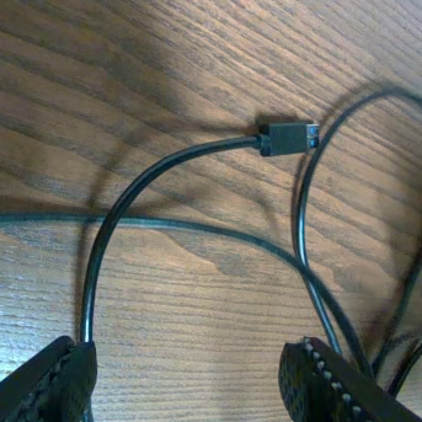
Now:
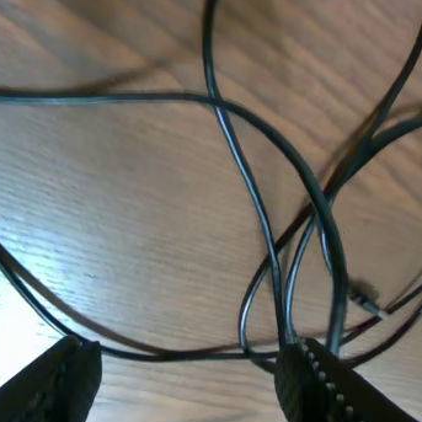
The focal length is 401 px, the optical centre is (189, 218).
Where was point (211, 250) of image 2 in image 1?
[231, 407]
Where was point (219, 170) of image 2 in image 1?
[225, 317]
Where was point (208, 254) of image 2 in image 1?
[229, 412]
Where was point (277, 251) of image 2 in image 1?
hidden
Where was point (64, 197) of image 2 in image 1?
hidden
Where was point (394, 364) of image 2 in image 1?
out of view
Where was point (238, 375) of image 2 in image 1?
out of view
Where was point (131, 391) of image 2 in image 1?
out of view
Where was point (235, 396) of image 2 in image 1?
out of view
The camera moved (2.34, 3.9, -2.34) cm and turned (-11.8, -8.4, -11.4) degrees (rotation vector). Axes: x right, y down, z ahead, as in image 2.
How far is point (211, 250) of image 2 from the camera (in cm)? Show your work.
Same point in image 1: (231, 407)
Lens distortion: small
Without the rotation = (231, 407) rotated by (11.8, 8.4, 11.4) degrees = (258, 327)
Shift in y = 327 - 250 = 77 px
Pixels from centre = 327 - 218 = 109 px
Depth = (focal length * move down - pixels from centre * move ahead) / shift = (401 * 3.9 - 109 * (-2.34)) / 77 = (1563.9 - (-255.06)) / 77 = 1818.96 / 77 = 23.6 cm
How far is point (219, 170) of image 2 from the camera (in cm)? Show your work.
Same point in image 1: (225, 317)
Lens distortion: small
Without the rotation = (225, 317) rotated by (11.8, 8.4, 11.4) degrees = (271, 245)
Shift in y = 245 - 170 = 75 px
Pixels from centre = 245 - 218 = 27 px
Depth = (focal length * move down - pixels from centre * move ahead) / shift = (401 * 3.9 - 27 * (-2.34)) / 75 = (1563.9 - (-63.18)) / 75 = 1627.08 / 75 = 21.7 cm
